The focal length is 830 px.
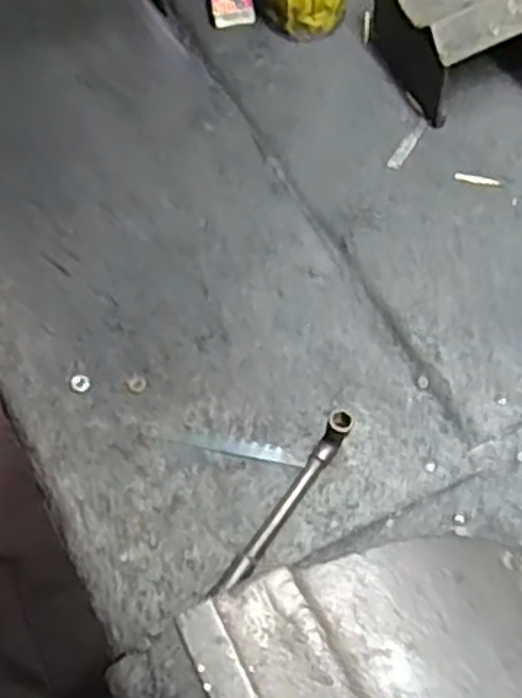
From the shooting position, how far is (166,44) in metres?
0.81

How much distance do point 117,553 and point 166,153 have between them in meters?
0.36

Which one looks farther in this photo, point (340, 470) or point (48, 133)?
point (48, 133)

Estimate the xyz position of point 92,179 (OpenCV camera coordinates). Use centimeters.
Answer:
(-14.7, -14.7, 74.9)

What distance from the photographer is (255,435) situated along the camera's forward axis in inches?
24.19

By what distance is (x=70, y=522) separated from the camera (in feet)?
1.94

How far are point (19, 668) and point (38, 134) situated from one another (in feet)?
3.06

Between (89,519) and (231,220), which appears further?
(231,220)

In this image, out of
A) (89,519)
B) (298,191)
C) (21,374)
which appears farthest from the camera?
(298,191)

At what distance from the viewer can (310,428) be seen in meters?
0.61

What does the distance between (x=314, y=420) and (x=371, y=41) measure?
385 millimetres

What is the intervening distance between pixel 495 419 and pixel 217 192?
303 mm

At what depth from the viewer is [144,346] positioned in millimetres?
661

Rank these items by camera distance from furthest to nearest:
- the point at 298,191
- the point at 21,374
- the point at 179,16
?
the point at 179,16 → the point at 298,191 → the point at 21,374

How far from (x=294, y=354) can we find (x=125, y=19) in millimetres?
400

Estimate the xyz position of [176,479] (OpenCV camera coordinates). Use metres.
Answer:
(-0.061, 0.095, 0.602)

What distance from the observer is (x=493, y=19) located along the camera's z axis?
68.4cm

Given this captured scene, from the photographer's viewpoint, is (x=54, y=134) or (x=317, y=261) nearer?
(x=317, y=261)

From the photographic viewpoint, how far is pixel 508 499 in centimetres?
58.5

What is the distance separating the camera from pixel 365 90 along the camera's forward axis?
2.512 feet

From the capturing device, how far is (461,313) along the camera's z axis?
651mm

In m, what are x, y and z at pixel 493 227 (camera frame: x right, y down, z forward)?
(0.193, -0.100, 0.690)

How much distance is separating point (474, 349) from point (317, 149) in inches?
9.18
